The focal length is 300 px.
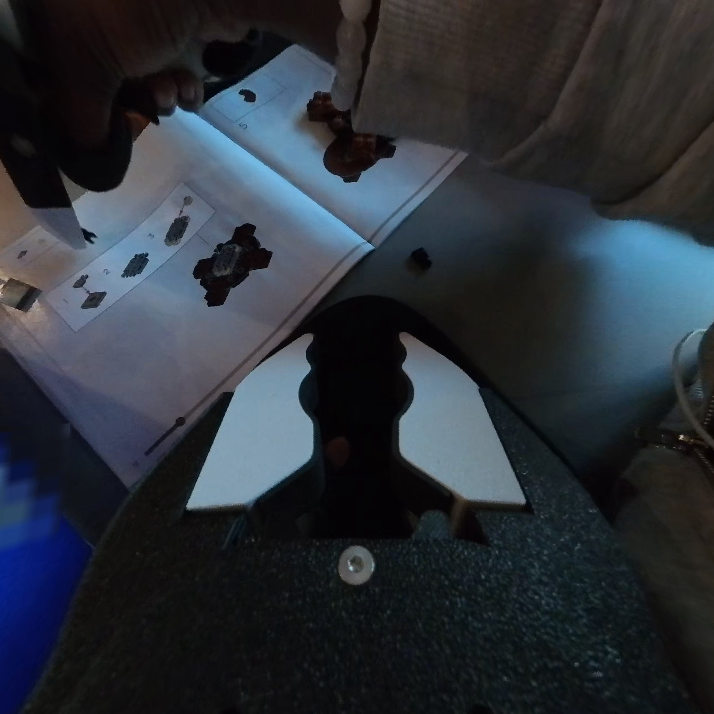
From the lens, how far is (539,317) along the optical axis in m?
0.19

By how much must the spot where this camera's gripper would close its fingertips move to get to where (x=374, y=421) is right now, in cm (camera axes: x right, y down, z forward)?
(0.9, 4.1, 0.9)

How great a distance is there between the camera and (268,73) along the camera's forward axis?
9.37 inches

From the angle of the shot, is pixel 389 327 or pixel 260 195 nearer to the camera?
pixel 389 327

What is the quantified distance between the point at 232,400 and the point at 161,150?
21.8 centimetres

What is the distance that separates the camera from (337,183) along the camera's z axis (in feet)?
0.69

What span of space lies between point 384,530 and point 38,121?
0.21 meters

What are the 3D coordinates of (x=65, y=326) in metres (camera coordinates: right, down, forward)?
(-0.175, -0.018, 0.179)

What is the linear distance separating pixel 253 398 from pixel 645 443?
20.9cm

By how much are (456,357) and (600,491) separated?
10.3 centimetres

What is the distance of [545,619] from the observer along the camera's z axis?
0.04 meters

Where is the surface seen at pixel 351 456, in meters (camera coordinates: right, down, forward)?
(-0.002, 0.049, 0.148)

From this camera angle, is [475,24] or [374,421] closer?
[475,24]

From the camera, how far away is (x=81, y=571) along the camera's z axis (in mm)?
145

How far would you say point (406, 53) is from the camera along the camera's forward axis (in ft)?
0.33

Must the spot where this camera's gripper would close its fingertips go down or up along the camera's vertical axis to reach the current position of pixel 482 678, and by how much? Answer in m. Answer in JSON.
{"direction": "down", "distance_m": 0.050}

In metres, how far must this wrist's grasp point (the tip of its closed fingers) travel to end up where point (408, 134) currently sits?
0.09

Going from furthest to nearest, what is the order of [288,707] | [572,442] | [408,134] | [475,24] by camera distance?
1. [572,442]
2. [408,134]
3. [475,24]
4. [288,707]

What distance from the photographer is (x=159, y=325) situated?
7.11 inches

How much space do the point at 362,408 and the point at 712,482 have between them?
0.16m

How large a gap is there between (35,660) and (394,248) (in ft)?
0.85

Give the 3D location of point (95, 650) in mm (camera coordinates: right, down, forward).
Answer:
(-39, 44, 44)

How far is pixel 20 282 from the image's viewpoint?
7.29 inches

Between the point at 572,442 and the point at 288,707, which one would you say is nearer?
the point at 288,707

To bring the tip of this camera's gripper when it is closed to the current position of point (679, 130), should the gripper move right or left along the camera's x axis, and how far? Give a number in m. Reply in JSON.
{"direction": "right", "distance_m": 0.116}

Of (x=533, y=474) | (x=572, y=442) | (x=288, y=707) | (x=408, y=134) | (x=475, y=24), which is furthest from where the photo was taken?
(x=572, y=442)

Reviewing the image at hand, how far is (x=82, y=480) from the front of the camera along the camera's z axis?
0.513 ft
